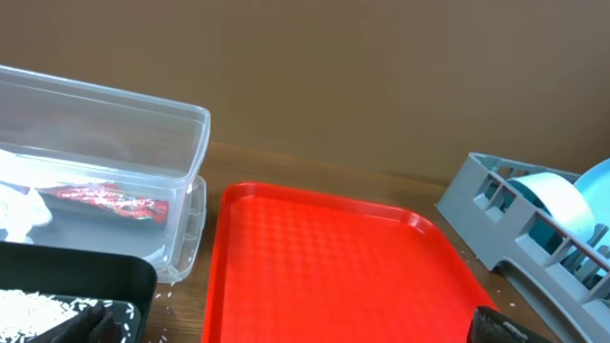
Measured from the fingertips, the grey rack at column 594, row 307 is 39.8 cm away.
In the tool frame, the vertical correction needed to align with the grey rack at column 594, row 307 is 18.0 cm down.
